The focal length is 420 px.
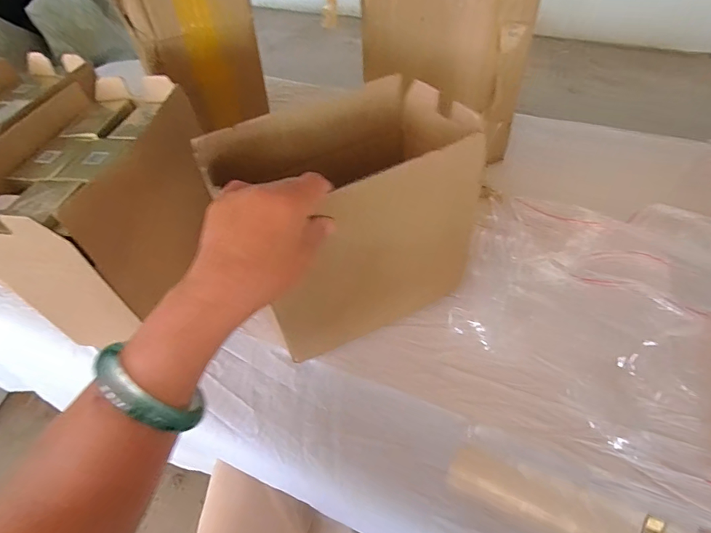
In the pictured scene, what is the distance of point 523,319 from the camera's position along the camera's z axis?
46.5 centimetres

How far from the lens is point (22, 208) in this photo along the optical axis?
37.7 cm

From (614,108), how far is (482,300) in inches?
83.78

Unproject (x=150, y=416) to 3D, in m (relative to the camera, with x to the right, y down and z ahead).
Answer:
(-0.115, 0.084, 0.234)

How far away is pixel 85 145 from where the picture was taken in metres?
0.438

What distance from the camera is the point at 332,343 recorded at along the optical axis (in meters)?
0.455

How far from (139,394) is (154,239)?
0.722ft

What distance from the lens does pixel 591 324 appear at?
0.445 metres

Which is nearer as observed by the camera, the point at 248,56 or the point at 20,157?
the point at 20,157

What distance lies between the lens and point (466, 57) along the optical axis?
1.834 feet

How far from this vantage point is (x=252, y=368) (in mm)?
471

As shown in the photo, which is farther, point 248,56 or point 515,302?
point 248,56

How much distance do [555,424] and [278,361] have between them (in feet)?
0.958

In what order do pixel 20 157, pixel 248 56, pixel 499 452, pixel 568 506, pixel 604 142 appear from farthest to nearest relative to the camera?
1. pixel 604 142
2. pixel 248 56
3. pixel 20 157
4. pixel 499 452
5. pixel 568 506

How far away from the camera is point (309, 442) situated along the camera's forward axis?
1.364ft

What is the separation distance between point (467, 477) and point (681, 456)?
7.83 inches

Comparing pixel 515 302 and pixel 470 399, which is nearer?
pixel 470 399

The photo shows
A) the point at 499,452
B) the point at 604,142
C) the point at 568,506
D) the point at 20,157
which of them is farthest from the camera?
the point at 604,142

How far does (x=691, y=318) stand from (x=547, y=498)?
24.1 centimetres

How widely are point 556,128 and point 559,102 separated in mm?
1603

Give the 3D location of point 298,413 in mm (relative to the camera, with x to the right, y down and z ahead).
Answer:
(-60, 155, 437)

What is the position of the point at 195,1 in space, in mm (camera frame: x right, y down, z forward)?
(-249, -412, 646)

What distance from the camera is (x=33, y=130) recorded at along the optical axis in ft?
1.451
